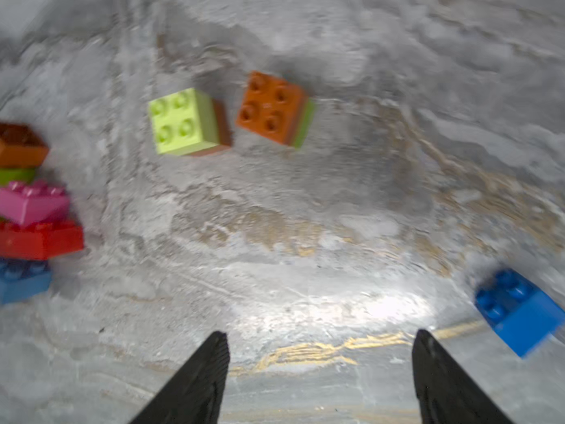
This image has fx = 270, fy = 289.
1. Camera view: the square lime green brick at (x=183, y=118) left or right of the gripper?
left
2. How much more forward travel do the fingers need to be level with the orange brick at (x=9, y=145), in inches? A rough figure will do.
roughly 6 inches
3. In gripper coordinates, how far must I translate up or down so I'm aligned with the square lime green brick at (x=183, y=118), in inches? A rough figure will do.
up by 2 inches
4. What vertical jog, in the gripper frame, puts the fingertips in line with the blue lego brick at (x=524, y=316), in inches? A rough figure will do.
down by 1 inch
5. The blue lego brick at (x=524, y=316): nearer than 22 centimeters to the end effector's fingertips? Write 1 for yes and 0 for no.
1
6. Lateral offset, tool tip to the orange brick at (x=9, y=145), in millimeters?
left by 245 millimeters
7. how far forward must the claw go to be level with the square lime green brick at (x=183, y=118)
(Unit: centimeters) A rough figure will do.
roughly 11 centimeters
